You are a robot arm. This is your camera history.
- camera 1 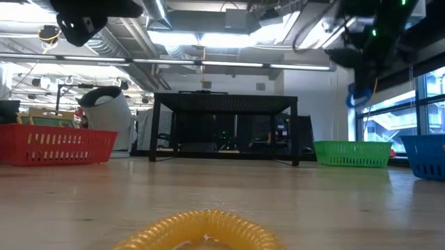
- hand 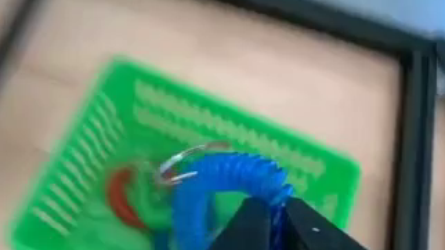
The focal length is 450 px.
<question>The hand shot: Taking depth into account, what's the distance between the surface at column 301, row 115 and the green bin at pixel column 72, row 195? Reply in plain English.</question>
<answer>Best guess: 0.165 m.</answer>
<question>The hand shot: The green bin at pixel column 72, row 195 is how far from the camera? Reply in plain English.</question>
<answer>I'd estimate 0.253 m.</answer>
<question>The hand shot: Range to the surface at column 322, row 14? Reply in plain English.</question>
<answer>Its depth is about 0.345 m.</answer>
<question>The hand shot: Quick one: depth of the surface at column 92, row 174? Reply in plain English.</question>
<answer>The surface at column 92, row 174 sits about 0.270 m away.</answer>
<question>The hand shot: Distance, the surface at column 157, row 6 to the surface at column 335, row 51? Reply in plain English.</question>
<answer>The distance is about 0.140 m.</answer>
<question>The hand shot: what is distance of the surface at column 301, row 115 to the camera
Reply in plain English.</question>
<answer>About 0.325 m from the camera.</answer>
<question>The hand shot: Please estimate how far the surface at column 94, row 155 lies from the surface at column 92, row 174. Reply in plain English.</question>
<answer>Around 0.014 m, point to point.</answer>
